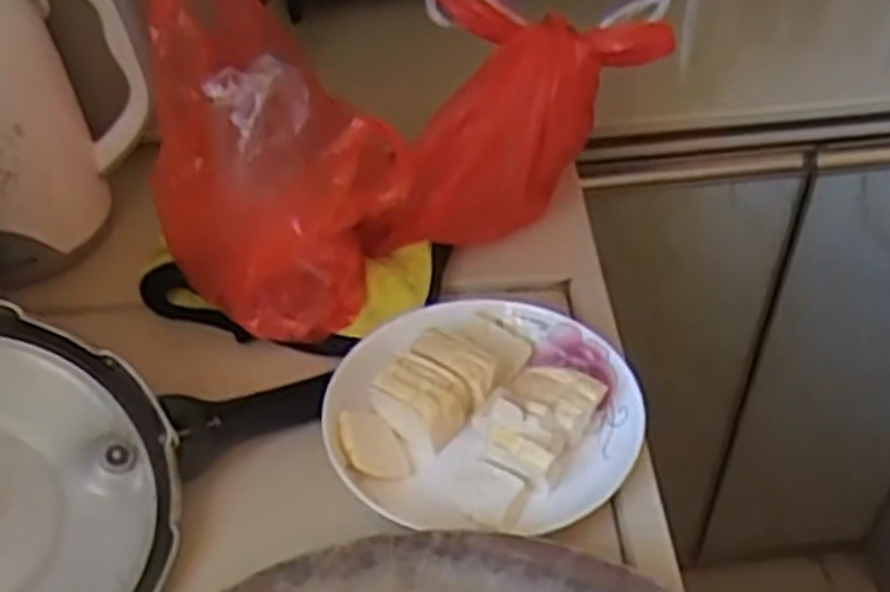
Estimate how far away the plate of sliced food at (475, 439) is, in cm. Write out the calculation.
Opposite edges: (321, 417), (646, 417)
Physical span ~ 21.0 cm
Span in the image = 646 - 321 = 325 px
Focal length ~ 970 px
Depth = focal length * physical span / span in the image = 970 * 21.0 / 325 = 62.7 cm
